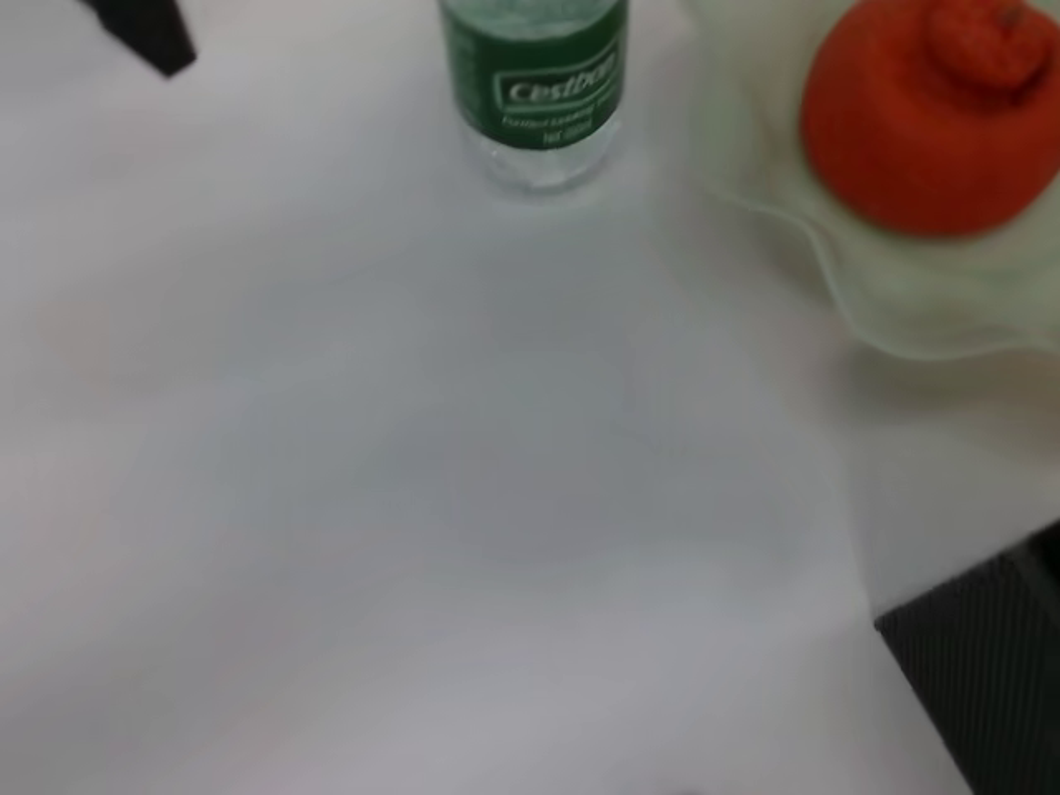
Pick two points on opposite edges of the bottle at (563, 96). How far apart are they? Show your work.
Actual size ≈ 5.4 cm
Opposite edges: (456, 96), (621, 96)
Size in pixels = 621 − 456 = 165 px
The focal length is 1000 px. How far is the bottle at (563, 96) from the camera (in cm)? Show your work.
Depth = focal length × actual size ÷ size in pixels = 1000 × 5.4 ÷ 165 = 32.7 cm
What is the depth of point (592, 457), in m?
0.328
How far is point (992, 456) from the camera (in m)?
0.325
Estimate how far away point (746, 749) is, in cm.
29.4
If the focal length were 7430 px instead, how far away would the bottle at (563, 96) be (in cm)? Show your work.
Depth = focal length × actual size ÷ size in pixels = 7430 × 5.4 ÷ 165 = 243.2 cm
